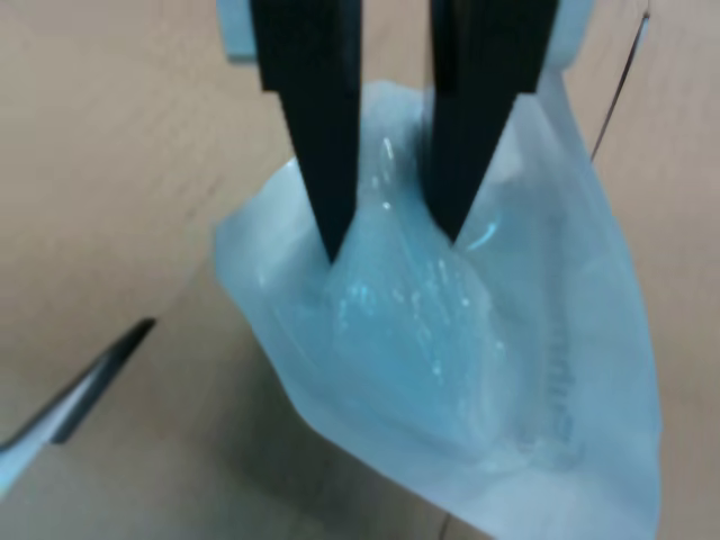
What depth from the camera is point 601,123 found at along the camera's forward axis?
204mm

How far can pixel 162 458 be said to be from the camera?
5.45 inches

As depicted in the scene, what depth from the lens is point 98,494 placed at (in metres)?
0.134

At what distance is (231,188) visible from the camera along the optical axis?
18.0 centimetres

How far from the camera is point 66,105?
0.633ft

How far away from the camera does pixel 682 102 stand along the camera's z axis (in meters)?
0.213

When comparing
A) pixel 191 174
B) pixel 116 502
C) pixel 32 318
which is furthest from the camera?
pixel 191 174

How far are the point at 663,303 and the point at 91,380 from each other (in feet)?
0.432

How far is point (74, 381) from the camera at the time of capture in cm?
14.7

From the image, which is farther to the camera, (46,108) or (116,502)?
(46,108)

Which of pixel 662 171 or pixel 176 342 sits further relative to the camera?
pixel 662 171

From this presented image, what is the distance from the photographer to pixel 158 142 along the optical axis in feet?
0.614

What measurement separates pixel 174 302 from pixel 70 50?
0.096 metres

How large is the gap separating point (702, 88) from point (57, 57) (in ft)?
0.637

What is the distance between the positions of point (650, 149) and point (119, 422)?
157 millimetres

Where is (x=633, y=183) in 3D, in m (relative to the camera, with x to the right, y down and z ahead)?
(0.074, -0.023, 0.191)

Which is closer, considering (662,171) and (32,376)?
(32,376)

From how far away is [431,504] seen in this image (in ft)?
0.451

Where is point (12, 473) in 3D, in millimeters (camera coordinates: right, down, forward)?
(-67, 40, 135)

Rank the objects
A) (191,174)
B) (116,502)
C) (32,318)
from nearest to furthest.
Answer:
1. (116,502)
2. (32,318)
3. (191,174)

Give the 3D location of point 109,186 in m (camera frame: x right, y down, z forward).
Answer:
(-0.064, -0.021, 0.177)

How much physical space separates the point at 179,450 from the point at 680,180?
14.8 centimetres

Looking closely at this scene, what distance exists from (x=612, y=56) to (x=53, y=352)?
0.184 meters
